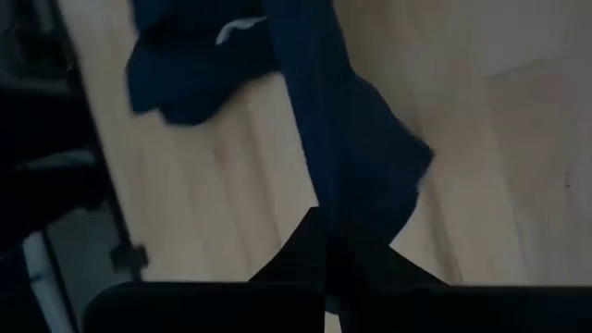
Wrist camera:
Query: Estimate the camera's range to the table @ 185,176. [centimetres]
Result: 30.6 cm
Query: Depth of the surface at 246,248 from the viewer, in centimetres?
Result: 29.3 cm
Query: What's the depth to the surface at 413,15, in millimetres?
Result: 209 mm
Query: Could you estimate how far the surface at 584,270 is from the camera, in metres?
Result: 0.197 m
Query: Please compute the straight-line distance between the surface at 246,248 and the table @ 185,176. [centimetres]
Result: 9.7 cm
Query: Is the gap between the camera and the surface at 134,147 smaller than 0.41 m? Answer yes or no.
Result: yes
